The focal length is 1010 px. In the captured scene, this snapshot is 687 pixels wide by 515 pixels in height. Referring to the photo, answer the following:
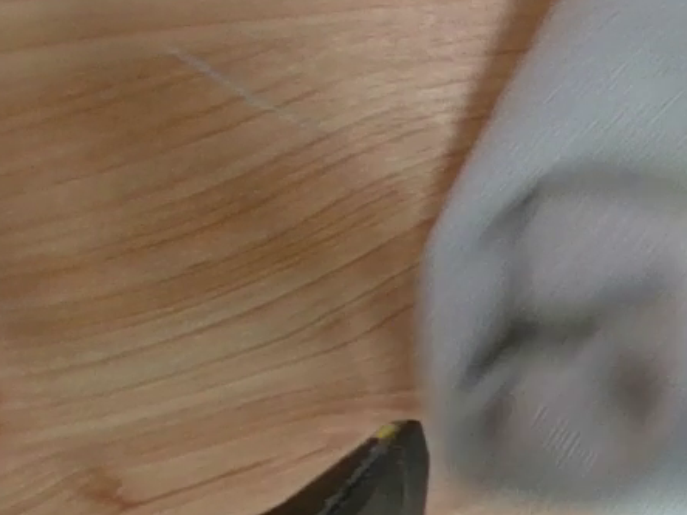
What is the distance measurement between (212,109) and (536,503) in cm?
8.7

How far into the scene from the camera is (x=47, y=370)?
0.15 meters

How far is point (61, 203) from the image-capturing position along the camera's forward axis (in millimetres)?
147

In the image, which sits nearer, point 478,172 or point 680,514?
point 478,172

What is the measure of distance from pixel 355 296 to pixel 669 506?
72mm

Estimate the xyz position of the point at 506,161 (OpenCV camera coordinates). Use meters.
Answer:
(0.025, -0.015, 0.156)

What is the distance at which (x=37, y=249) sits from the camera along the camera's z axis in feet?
0.48

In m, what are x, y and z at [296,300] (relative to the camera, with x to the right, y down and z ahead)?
(-0.006, 0.007, 0.158)

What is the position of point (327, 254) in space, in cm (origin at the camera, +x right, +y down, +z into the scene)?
(-0.2, 0.0, 15.6)

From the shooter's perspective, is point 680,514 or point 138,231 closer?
point 138,231

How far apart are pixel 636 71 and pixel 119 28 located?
0.07 m

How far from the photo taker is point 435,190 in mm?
157

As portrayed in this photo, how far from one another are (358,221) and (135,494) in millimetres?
53

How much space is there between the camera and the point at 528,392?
0.17 meters

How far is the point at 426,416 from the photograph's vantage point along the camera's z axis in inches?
6.64

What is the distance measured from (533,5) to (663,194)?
38 millimetres

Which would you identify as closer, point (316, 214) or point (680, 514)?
point (316, 214)

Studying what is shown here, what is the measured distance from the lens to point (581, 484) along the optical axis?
0.17m

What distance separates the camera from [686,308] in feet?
0.54

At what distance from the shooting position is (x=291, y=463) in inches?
6.52
